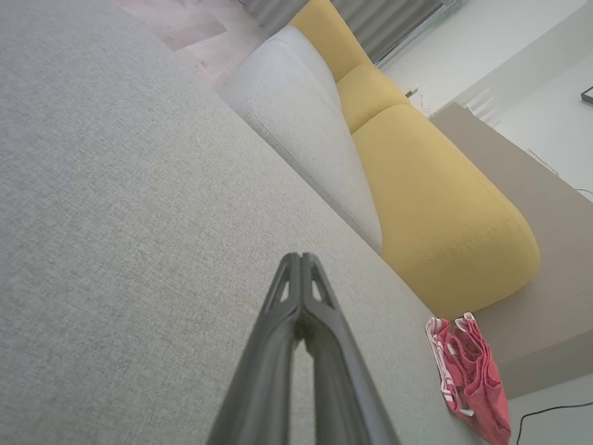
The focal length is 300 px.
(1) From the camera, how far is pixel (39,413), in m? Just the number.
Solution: 0.125
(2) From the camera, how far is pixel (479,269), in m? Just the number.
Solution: 0.801
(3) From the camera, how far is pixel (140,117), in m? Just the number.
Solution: 0.265
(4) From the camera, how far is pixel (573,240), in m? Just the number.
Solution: 0.869
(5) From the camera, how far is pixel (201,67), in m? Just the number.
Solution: 1.428
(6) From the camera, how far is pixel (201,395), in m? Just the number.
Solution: 0.178
